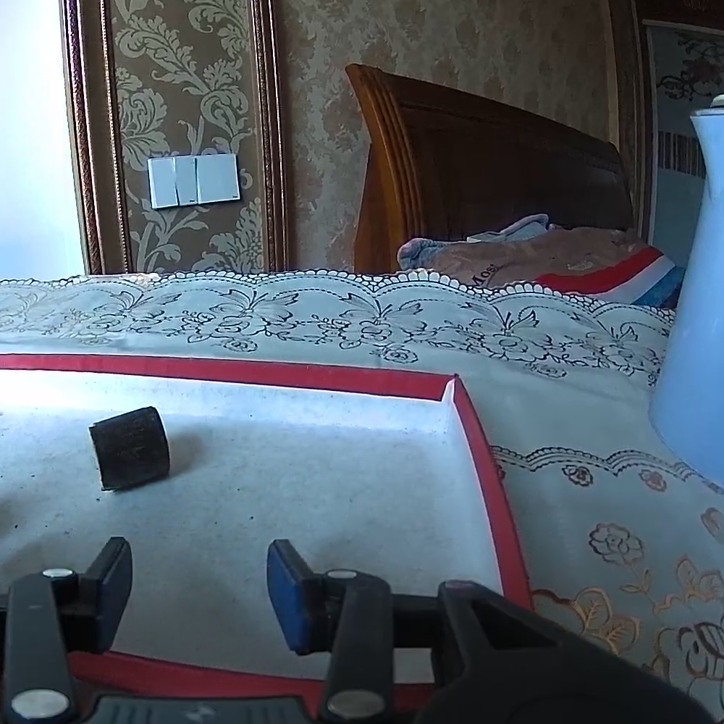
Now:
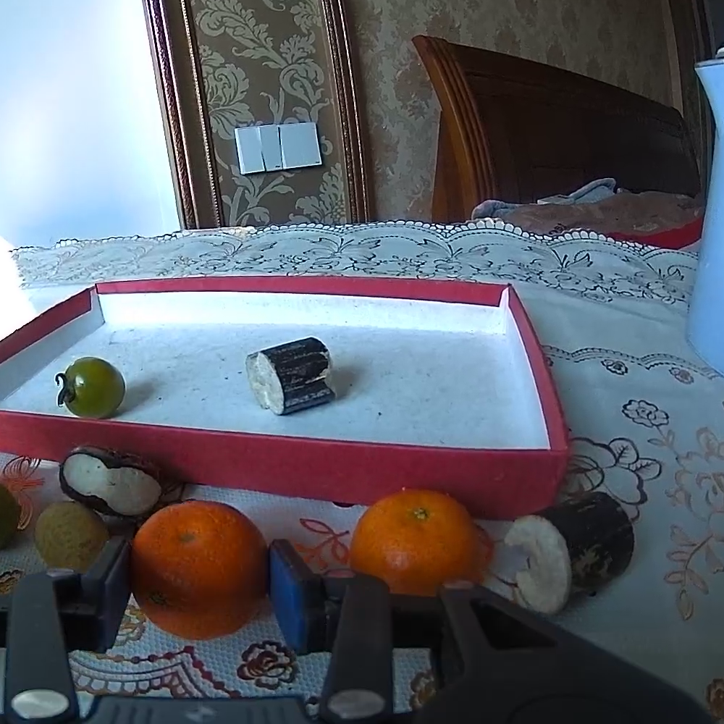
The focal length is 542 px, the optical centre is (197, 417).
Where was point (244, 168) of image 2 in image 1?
[156, 202]
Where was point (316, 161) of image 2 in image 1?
[234, 195]
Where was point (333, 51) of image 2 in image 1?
[260, 78]
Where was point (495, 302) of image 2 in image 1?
[437, 395]
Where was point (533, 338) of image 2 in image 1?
[491, 465]
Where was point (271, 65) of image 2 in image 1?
[193, 91]
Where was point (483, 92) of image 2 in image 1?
[417, 125]
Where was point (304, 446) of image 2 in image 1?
[173, 671]
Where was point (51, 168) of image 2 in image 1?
out of view
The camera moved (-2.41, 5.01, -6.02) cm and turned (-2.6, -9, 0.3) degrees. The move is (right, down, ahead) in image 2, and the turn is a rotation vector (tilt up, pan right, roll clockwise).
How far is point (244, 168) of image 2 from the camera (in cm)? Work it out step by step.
Same point in image 1: (156, 202)
Lens distortion: too large to triangulate
Depth ≈ 91.9 cm
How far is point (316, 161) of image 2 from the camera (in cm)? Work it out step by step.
Same point in image 1: (234, 195)
Lens distortion: too large to triangulate
Depth ≈ 95.5 cm
